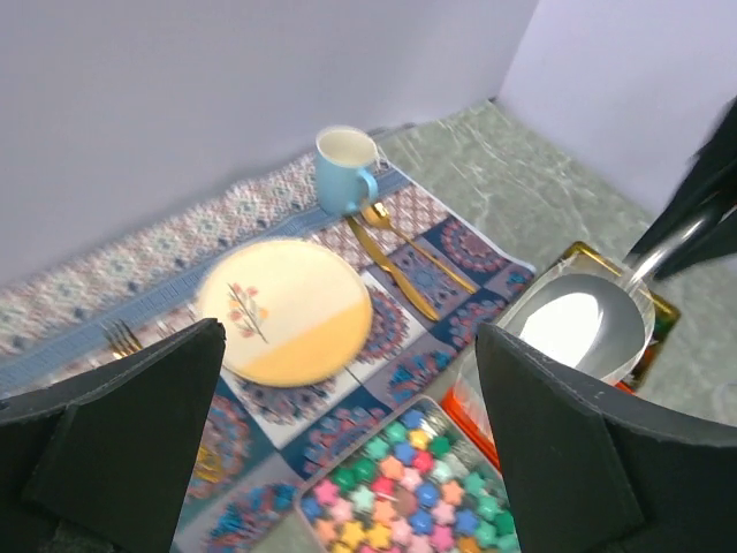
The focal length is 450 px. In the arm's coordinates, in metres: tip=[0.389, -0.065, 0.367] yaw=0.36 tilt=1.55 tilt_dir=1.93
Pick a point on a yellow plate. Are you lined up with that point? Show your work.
Yellow plate: at (290, 302)
Going straight down, the gripper lands at: (310, 525)
Offset right in the picture ≈ -0.046 m
Offset up in the picture ≈ 0.245 m
Picture right, in the arm's axes = (cos(yaw), sin(yaw)) = (cos(0.36), sin(0.36)) = (0.936, 0.352)
Picture up, in the arm's axes = (-sin(yaw), cos(yaw)) = (-0.352, 0.936)
Move = offset right * picture right + offset up * picture up = -0.046 * (0.936, 0.352) + 0.245 * (-0.352, 0.936) = (-0.129, 0.213) m
Goal = tip + move = (0.389, -0.065) + (-0.129, 0.213) = (0.260, 0.148) m
Distance to move = sqrt((-0.129)^2 + 0.213^2) = 0.249 m
Lined up (within 0.02 m)? 0.249 >= 0.02, so no
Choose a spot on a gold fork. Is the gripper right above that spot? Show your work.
Gold fork: at (121, 339)
Going straight down, the gripper lands at: (310, 525)
Offset right in the picture ≈ -0.225 m
Offset up in the picture ≈ 0.175 m
Picture right, in the arm's axes = (cos(yaw), sin(yaw)) = (cos(0.36), sin(0.36)) = (0.936, 0.352)
Picture up, in the arm's axes = (-sin(yaw), cos(yaw)) = (-0.352, 0.936)
Move = offset right * picture right + offset up * picture up = -0.225 * (0.936, 0.352) + 0.175 * (-0.352, 0.936) = (-0.272, 0.085) m
Goal = tip + move = (0.389, -0.065) + (-0.272, 0.085) = (0.117, 0.020) m
Distance to move = sqrt((-0.272)^2 + 0.085^2) = 0.285 m
Lined up (within 0.02 m)? 0.285 >= 0.02, so no
